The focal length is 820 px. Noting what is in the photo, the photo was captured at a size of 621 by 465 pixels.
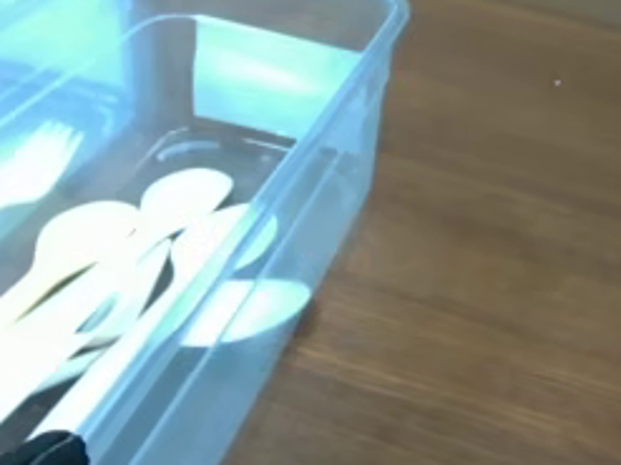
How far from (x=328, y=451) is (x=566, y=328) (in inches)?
4.54

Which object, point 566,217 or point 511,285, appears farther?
point 566,217

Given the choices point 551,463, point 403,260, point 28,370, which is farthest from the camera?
point 403,260

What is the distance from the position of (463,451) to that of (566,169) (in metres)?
0.193

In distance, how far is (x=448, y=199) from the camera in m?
0.404

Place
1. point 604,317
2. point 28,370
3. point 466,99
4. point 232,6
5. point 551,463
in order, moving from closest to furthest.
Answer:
point 551,463
point 28,370
point 604,317
point 232,6
point 466,99

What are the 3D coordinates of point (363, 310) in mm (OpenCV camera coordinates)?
(24, 32, 346)

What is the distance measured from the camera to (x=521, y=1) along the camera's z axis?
58.5 cm

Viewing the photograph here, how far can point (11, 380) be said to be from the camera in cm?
30.7

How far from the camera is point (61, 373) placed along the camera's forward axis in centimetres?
31.1

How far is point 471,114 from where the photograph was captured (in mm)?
466

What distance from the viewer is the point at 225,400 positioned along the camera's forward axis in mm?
277

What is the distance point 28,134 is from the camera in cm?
40.8

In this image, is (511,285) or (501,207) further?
(501,207)

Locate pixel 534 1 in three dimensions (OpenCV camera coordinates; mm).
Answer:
(166, -173, 581)

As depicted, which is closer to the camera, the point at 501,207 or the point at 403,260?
the point at 403,260

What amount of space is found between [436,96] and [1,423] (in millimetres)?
289

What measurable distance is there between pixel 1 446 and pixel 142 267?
8.6 cm

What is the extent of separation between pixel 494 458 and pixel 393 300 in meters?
0.086

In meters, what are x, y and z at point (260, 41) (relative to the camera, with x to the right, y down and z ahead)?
(-0.022, -0.092, 0.399)

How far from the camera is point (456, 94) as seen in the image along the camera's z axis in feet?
1.584

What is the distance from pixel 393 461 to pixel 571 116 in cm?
26.3

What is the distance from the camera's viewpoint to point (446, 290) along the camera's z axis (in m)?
0.355
